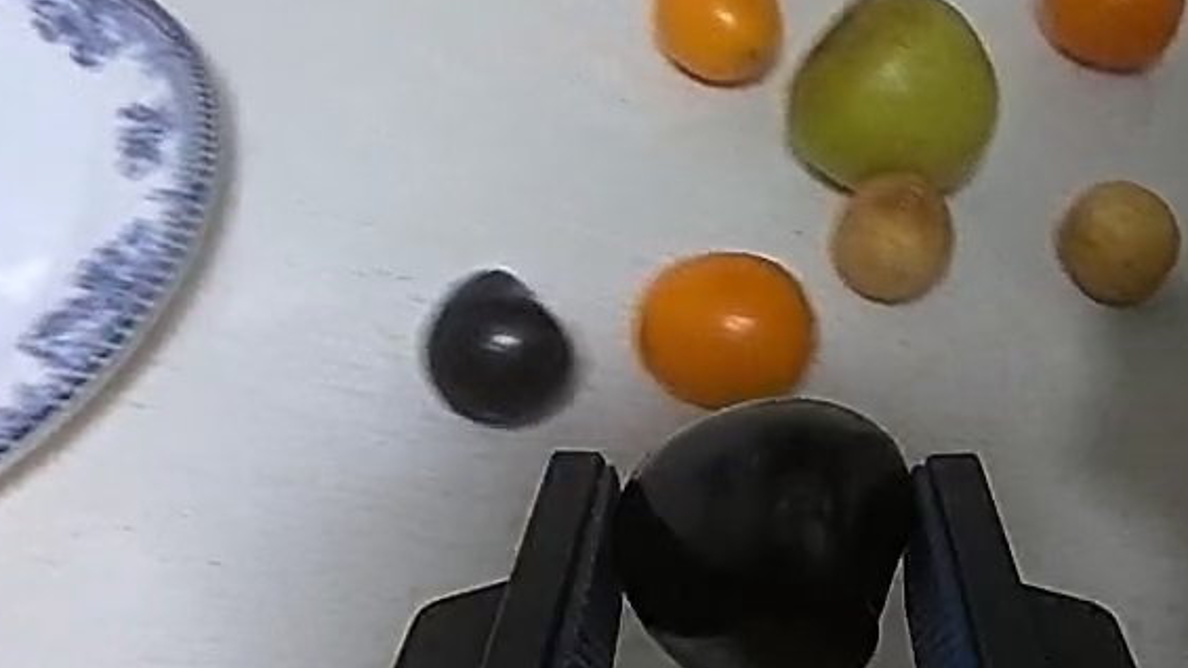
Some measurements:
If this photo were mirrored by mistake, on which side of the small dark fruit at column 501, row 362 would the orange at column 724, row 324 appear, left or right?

left

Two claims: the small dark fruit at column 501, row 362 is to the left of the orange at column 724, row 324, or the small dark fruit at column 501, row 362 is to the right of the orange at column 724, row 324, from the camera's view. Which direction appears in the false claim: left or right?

right

